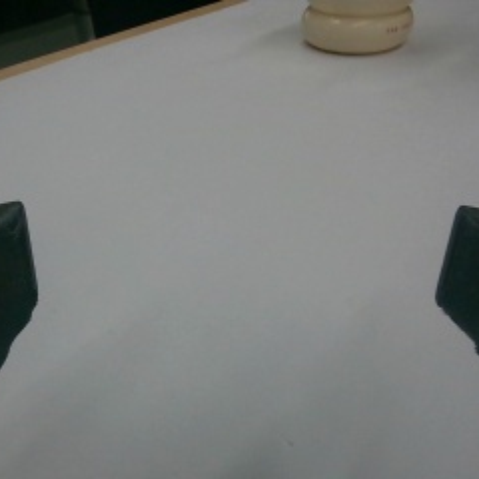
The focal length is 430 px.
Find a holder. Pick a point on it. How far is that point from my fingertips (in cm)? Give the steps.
Where the fingertips would meet: pixel (244, 247), depth ~ 11.2 cm
Holder: pixel (360, 26), depth ~ 38.3 cm
Forward = object depth - fingertip depth = 38.3 - 11.2 = 27.1 cm
Right of the fingertips ~ 12.7 cm
Down from the fingertips ~ -19.1 cm
Distance = sqrt(forward**2 + right**2 + down**2) = sqrt(27.1**2 + 12.7**2 + (-19.1)**2) = 35.5 cm
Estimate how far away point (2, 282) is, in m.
0.08
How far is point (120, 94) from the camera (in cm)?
36.7
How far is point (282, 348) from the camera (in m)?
0.16
